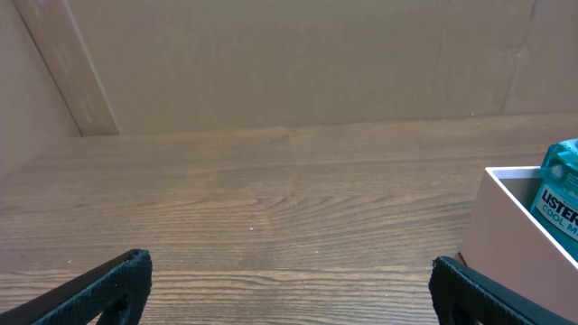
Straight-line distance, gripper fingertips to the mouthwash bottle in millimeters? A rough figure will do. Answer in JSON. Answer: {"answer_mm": 241}
